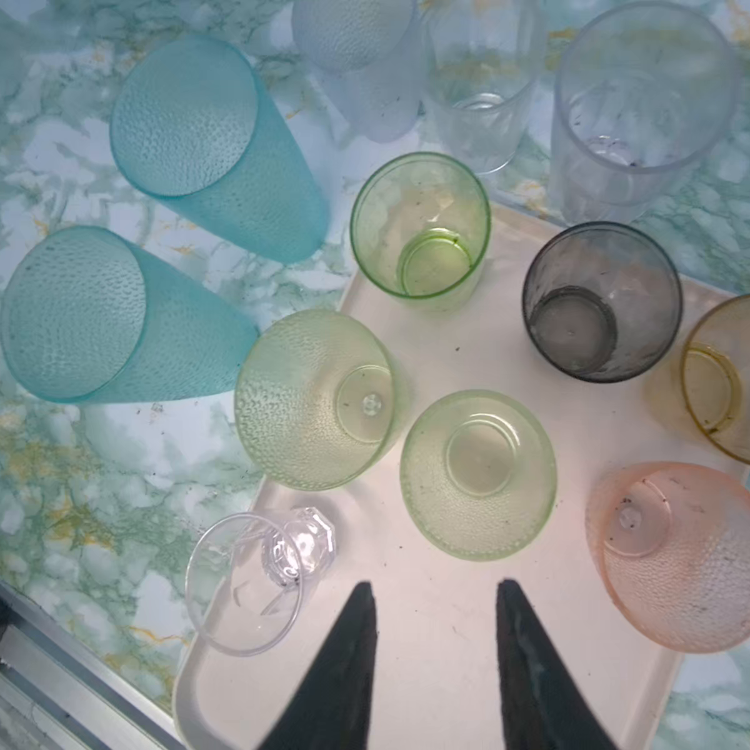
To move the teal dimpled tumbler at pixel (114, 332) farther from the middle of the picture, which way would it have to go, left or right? left
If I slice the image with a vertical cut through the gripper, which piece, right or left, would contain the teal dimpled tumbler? left
